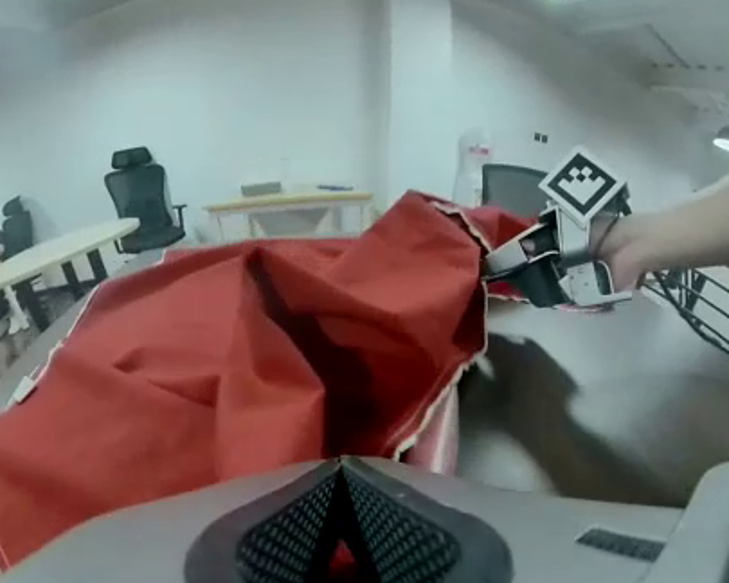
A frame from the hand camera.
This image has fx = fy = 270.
Operator: What's the spatial distance between the point at (110, 260) and the point at (112, 204)? [cm] Round it.
Robot: 59 cm
Operator: How far is the point at (465, 144) from the swivel chair at (141, 202)? [cm] Round it.
Robot: 296 cm
